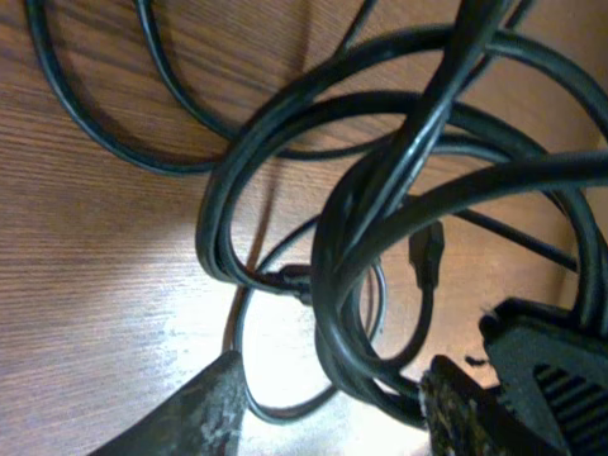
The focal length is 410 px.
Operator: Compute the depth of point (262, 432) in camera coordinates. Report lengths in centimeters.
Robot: 26.5 centimeters.
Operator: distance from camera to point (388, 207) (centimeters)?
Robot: 8.7 centimeters.
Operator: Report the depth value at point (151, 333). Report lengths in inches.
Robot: 7.9 inches.
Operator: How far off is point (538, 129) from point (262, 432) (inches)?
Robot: 17.5 inches.
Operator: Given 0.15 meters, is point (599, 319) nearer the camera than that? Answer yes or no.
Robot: Yes.
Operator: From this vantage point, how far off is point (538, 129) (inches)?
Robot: 18.4 inches.
